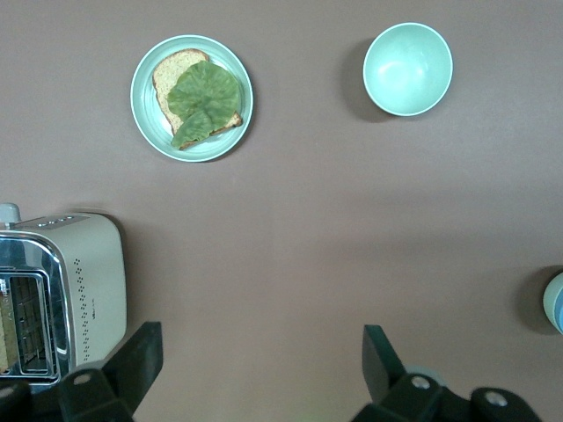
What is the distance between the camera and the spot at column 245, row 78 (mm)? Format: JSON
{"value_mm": 545}

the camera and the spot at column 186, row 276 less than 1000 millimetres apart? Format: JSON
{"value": true}

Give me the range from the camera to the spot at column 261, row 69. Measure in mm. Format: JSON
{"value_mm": 563}

